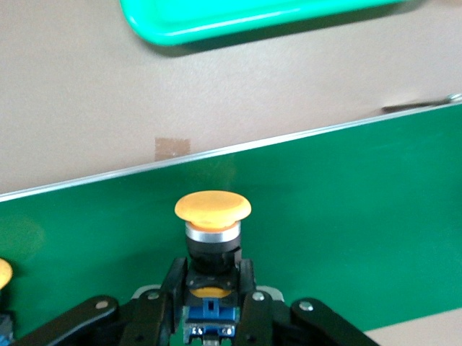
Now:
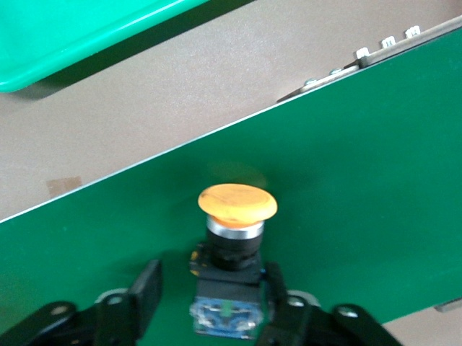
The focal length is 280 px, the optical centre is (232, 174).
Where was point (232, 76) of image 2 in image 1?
[350, 77]
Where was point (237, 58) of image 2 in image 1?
[357, 63]
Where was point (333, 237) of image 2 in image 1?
[441, 226]
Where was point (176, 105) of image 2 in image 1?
[296, 92]
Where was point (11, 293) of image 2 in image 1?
[154, 234]
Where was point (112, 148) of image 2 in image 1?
[228, 118]
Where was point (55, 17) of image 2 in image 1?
out of view
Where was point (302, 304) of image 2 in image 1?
on the gripper
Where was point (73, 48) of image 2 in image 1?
[235, 20]
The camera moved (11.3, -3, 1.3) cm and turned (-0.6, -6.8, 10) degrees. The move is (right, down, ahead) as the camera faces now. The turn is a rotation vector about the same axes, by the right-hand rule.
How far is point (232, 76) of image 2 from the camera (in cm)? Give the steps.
In image 1: (350, 77)
Lens distortion: small
With the camera's turn undone = (350, 77) rotated by (0.6, 6.8, -10) degrees = (371, 45)
Shift in x = 371 − 232 = 139 px
Pixels from centre = 371 − 232 = 139 px
Depth = (focal length × move right − pixels from centre × move ahead) / shift = (280 × 11.3 − 139 × 1.3) / 139 = (3164 − 180.7) / 139 = 2983.3 / 139 = 21.5 cm
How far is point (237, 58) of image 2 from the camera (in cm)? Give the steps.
In image 1: (357, 63)
Lens distortion: small
With the camera's turn undone = (357, 63) rotated by (0.6, 6.8, -10) degrees = (376, 29)
Shift in x = 376 − 237 = 139 px
Pixels from centre = 376 − 232 = 144 px
Depth = (focal length × move right − pixels from centre × move ahead) / shift = (280 × 11.3 − 144 × 1.3) / 139 = (3164 − 187.2) / 139 = 2976.8 / 139 = 21.4 cm
